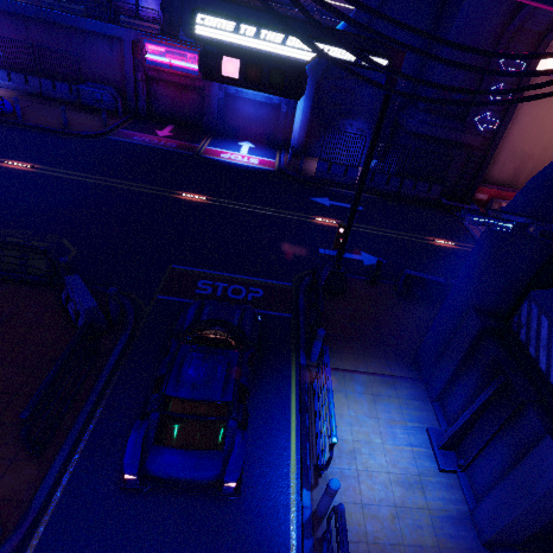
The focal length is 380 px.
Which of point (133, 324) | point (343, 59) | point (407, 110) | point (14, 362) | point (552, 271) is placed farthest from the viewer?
point (407, 110)

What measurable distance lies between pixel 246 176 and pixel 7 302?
13.9 m

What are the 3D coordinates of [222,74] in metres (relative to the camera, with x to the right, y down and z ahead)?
(-1.31, -5.02, 10.08)

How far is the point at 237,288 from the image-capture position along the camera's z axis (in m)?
12.8

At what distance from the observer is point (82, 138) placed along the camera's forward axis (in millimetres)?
22010

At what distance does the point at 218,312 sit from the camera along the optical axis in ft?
32.1

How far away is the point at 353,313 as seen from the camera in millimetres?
12294

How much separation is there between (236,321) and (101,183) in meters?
11.7

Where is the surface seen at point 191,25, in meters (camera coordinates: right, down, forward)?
(-1.92, -5.78, 9.49)

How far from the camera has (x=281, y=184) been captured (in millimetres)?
21604

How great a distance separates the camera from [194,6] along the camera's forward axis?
930 centimetres

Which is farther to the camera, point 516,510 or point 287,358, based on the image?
point 287,358

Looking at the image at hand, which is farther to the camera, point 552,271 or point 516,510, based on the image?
point 552,271

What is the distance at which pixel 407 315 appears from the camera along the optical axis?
1273 centimetres

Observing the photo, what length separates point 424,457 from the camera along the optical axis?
8143 millimetres

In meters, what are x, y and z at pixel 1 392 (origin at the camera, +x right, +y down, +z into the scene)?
(-5.64, 2.43, 8.15)

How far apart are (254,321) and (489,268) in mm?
5710

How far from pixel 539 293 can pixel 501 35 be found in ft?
60.9

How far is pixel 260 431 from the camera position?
330 inches

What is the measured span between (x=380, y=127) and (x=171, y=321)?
25.9 feet

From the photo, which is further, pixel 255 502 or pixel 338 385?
pixel 338 385

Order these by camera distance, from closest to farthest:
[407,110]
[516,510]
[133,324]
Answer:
[516,510], [133,324], [407,110]

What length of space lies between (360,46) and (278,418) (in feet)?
29.9
